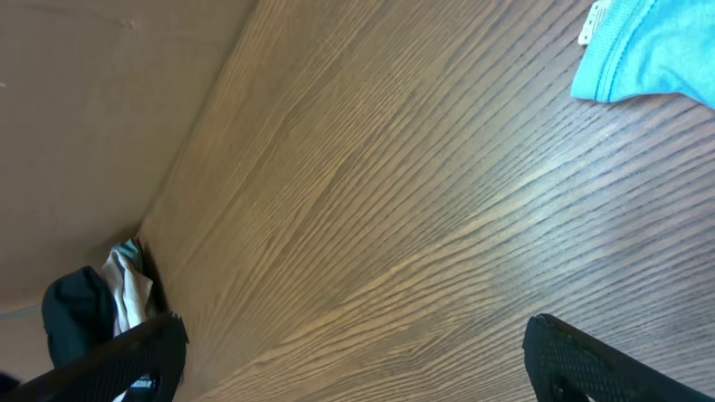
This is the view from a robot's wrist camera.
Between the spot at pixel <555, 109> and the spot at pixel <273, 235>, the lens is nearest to the spot at pixel <555, 109>.
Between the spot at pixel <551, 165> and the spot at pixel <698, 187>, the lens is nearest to the spot at pixel <698, 187>.
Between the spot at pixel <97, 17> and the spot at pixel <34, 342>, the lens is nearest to the spot at pixel <97, 17>.
